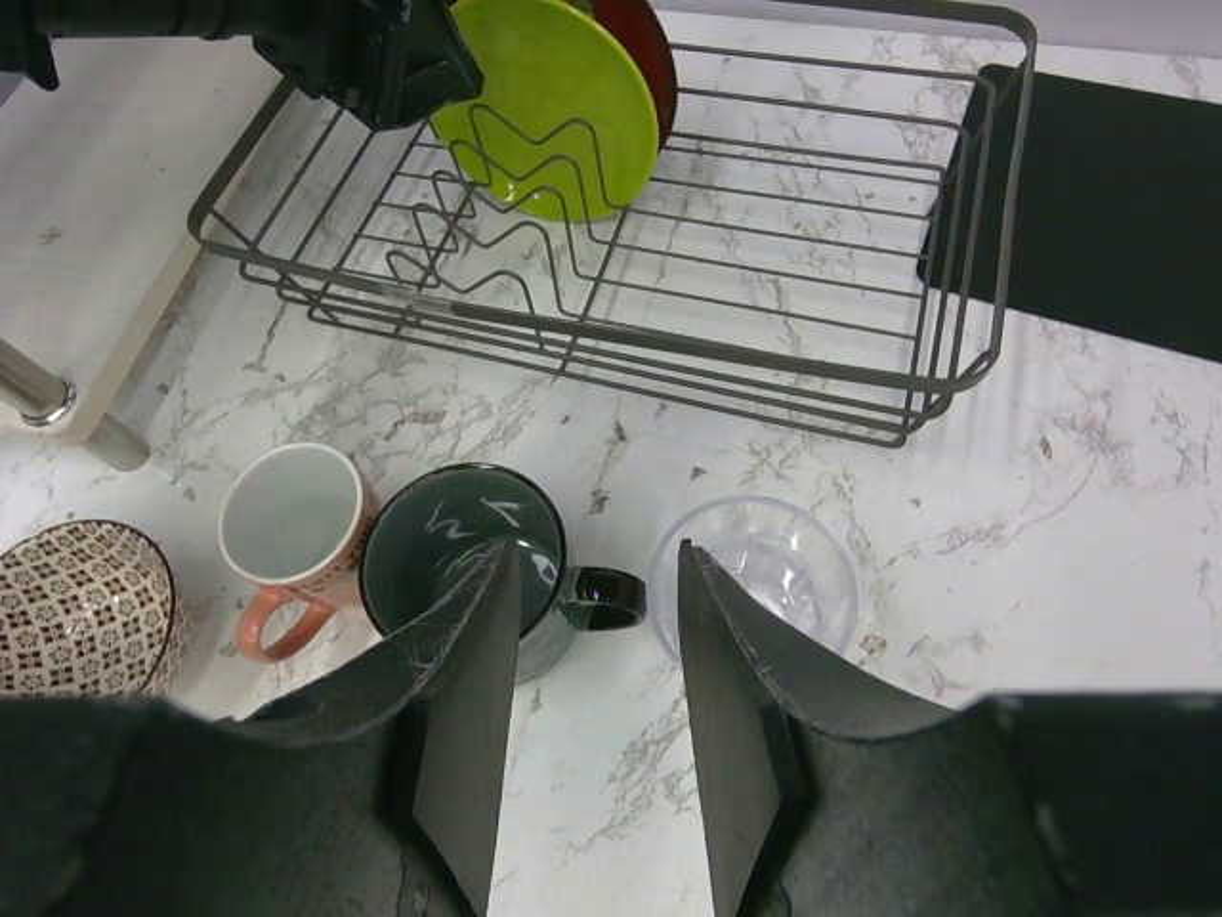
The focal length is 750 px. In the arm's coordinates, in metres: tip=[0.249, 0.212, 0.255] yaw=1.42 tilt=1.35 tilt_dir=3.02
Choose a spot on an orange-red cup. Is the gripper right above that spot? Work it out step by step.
Orange-red cup: at (298, 511)
Going straight down, the gripper lands at: (660, 734)
Gap right in the picture: about -0.169 m
Gap up in the picture: about 0.098 m
Picture right, in the arm's axes = (cos(yaw), sin(yaw)) = (cos(1.42), sin(1.42)) = (0.150, 0.989)
Picture up, in the arm's axes = (-sin(yaw), cos(yaw)) = (-0.989, 0.150)
Move = gap right * picture right + gap up * picture up = -0.169 * (0.150, 0.989) + 0.098 * (-0.989, 0.150) = (-0.122, -0.152) m
New position = tip + move = (0.249, 0.212) + (-0.122, -0.152) = (0.127, 0.060) m
Distance to move = sqrt((-0.122)^2 + (-0.152)^2) = 0.195 m
Lined up (within 0.02 m)? 0.195 >= 0.02, so no
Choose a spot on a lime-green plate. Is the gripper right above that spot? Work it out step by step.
Lime-green plate: at (558, 71)
Going straight down, the gripper lands at: (660, 734)
Gap right in the picture: about -0.038 m
Gap up in the picture: about 0.338 m
Picture right, in the arm's axes = (cos(yaw), sin(yaw)) = (cos(1.42), sin(1.42)) = (0.150, 0.989)
Picture up, in the arm's axes = (-sin(yaw), cos(yaw)) = (-0.989, 0.150)
Move = gap right * picture right + gap up * picture up = -0.038 * (0.150, 0.989) + 0.338 * (-0.989, 0.150) = (-0.340, 0.013) m
New position = tip + move = (0.249, 0.212) + (-0.340, 0.013) = (-0.091, 0.225) m
Distance to move = sqrt((-0.340)^2 + 0.013^2) = 0.340 m
Lined up (within 0.02 m)? 0.340 >= 0.02, so no
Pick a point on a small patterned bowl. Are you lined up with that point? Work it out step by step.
Small patterned bowl: at (96, 621)
Going straight down, the gripper lands at: (660, 734)
Gap right in the picture: about -0.299 m
Gap up in the picture: about 0.060 m
Picture right, in the arm's axes = (cos(yaw), sin(yaw)) = (cos(1.42), sin(1.42)) = (0.150, 0.989)
Picture up, in the arm's axes = (-sin(yaw), cos(yaw)) = (-0.989, 0.150)
Move = gap right * picture right + gap up * picture up = -0.299 * (0.150, 0.989) + 0.060 * (-0.989, 0.150) = (-0.104, -0.287) m
New position = tip + move = (0.249, 0.212) + (-0.104, -0.287) = (0.145, -0.075) m
Distance to move = sqrt((-0.104)^2 + (-0.287)^2) = 0.305 m
Lined up (within 0.02 m)? 0.305 >= 0.02, so no
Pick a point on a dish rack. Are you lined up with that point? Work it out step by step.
Dish rack: at (753, 287)
Going straight down, the gripper lands at: (660, 734)
Gap right in the picture: about 0.070 m
Gap up in the picture: about 0.267 m
Picture right, in the arm's axes = (cos(yaw), sin(yaw)) = (cos(1.42), sin(1.42)) = (0.150, 0.989)
Picture up, in the arm's axes = (-sin(yaw), cos(yaw)) = (-0.989, 0.150)
Move = gap right * picture right + gap up * picture up = 0.070 * (0.150, 0.989) + 0.267 * (-0.989, 0.150) = (-0.254, 0.109) m
New position = tip + move = (0.249, 0.212) + (-0.254, 0.109) = (-0.005, 0.321) m
Distance to move = sqrt((-0.254)^2 + 0.109^2) = 0.276 m
Lined up (within 0.02 m)? 0.276 >= 0.02, so no
